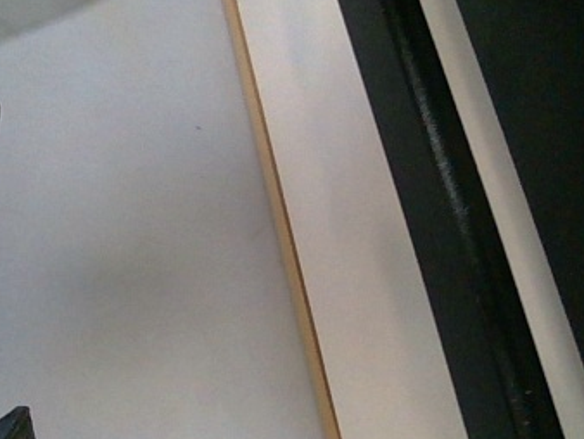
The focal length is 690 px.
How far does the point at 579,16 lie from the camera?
0.112m

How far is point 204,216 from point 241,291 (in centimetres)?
3.2

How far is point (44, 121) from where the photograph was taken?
260 millimetres

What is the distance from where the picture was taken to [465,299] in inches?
3.72

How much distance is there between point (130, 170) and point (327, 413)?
11.7 cm

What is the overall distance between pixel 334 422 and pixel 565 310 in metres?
0.138

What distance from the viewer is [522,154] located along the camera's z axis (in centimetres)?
12.2

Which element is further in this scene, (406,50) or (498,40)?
(498,40)

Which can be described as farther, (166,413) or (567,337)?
(166,413)

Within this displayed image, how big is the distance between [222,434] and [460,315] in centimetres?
16.1

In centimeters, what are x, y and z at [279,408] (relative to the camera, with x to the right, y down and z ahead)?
(-0.5, 6.9, 24.6)

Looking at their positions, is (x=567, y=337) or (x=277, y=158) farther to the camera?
(x=277, y=158)

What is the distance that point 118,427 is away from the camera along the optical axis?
0.227 metres

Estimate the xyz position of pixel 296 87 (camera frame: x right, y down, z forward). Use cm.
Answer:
(0.1, -4.5, 23.8)

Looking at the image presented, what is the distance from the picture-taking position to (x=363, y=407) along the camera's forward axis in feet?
0.703

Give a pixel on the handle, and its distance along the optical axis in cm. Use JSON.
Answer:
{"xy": [455, 279], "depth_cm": 9.6}

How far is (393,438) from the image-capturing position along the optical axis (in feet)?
0.646

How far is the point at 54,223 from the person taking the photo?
9.70 inches
